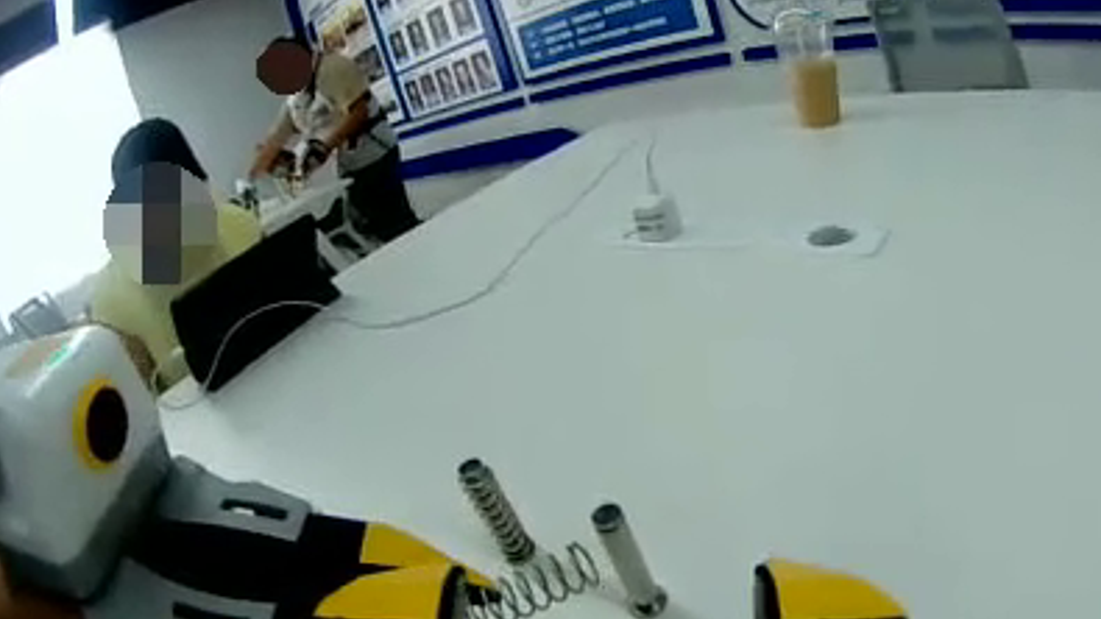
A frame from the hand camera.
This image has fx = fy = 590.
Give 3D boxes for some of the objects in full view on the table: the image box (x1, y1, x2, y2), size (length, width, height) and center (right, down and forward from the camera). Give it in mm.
1. metal cylinder: [591, 502, 669, 619]; [11, 9, 56]; [29, 97, 199] mm

